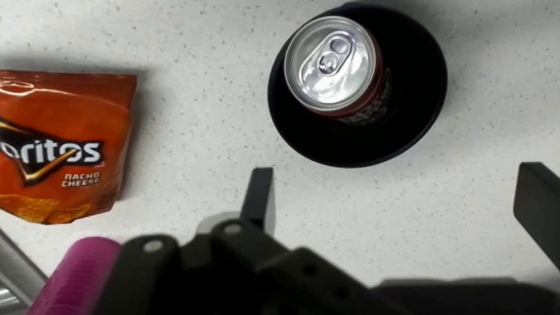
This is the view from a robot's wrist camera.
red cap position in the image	Not in this picture
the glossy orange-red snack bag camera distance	0.323 metres
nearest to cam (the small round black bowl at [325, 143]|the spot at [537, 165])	The spot at [537, 165]
